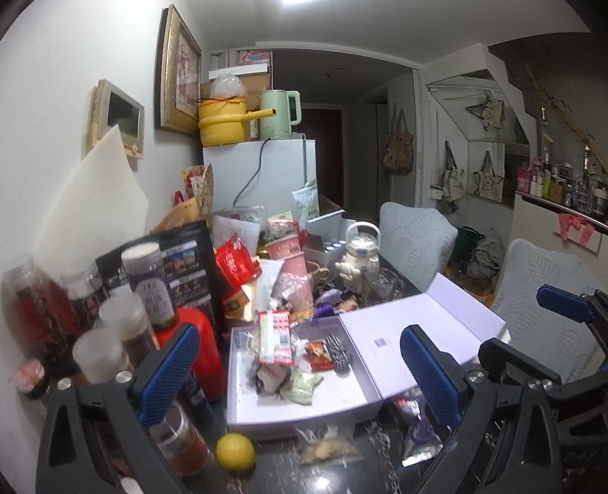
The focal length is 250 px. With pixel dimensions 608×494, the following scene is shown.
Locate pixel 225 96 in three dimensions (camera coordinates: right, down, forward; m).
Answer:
(-0.322, -0.634, 0.850)

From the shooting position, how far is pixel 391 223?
94.7 centimetres

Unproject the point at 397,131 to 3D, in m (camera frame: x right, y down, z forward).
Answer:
(0.938, -1.157, 2.125)

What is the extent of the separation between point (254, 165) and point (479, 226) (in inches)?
85.13

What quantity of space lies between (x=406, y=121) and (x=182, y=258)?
2.372 m

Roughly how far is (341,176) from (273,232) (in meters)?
3.378

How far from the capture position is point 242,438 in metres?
0.243

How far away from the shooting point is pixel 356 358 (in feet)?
1.281

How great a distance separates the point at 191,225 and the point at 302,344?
29.0 cm

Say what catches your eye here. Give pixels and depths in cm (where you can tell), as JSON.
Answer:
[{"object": "open white box", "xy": [299, 412]}, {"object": "checkered soft pouch", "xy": [338, 348], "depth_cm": 44.4}]

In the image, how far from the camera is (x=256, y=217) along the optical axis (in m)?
0.669

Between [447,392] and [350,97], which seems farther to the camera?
[350,97]

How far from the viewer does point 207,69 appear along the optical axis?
98.2 centimetres

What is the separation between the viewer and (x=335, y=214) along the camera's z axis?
0.802 metres

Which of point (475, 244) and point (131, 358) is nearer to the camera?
point (131, 358)

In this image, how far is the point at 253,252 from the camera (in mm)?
635

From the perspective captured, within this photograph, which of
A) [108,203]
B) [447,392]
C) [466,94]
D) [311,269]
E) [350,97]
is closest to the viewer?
[447,392]

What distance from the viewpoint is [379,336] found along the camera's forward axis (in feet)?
1.348
